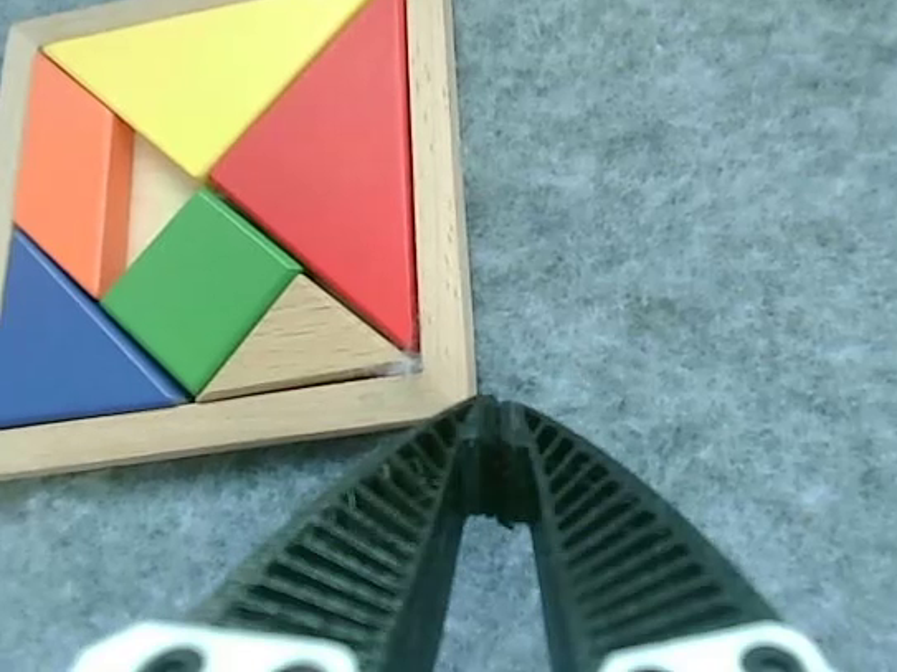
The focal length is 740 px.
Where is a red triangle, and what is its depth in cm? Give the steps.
Pixel: (317, 172)
Opposite edges: (213, 170), (409, 162)
Span in the image = sqrt((409 - 213)^2 + (170 - 162)^2) = 196 px
Actual span ≈ 4.6 cm
Depth = focal length * actual span / span in the image = 740 * 4.6 / 196 = 17.4 cm
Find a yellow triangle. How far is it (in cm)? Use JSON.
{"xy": [189, 78], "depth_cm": 17.8}
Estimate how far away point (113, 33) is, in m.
0.187
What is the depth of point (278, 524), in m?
0.151
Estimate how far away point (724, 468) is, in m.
0.138
